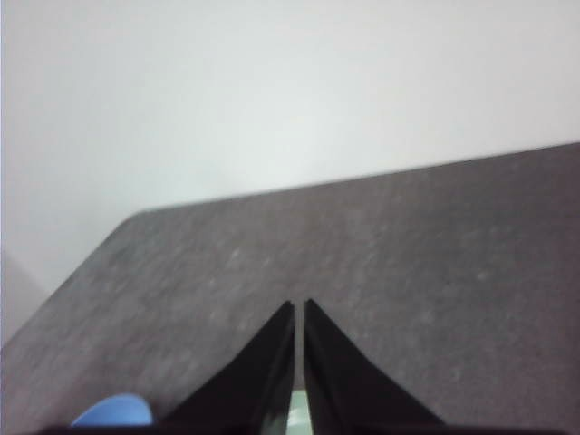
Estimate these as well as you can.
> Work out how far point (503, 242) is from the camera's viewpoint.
roughly 53.3 cm
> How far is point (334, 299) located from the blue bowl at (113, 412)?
roughly 30.4 cm
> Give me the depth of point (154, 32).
roughly 74.9 cm
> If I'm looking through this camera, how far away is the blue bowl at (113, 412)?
roughly 48.9 cm
